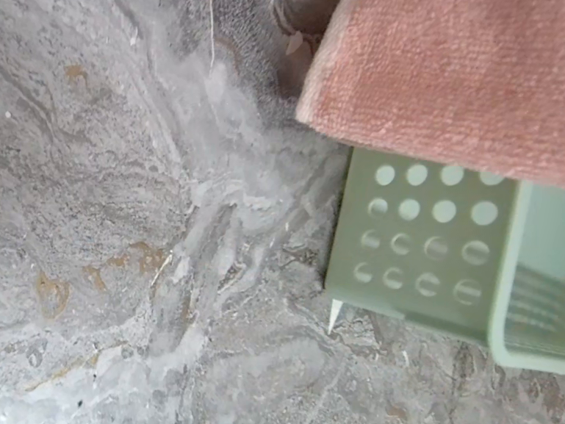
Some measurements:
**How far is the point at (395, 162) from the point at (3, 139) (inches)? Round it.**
Somewhere around 7 in.

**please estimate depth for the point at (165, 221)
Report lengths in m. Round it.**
It's 0.20 m away.

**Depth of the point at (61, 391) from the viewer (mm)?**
167 mm from the camera.

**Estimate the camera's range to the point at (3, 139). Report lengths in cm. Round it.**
The camera is 15 cm from the point at (3, 139).

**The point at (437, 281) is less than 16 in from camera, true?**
yes

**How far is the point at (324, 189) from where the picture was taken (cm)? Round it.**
I'd estimate 27 cm.

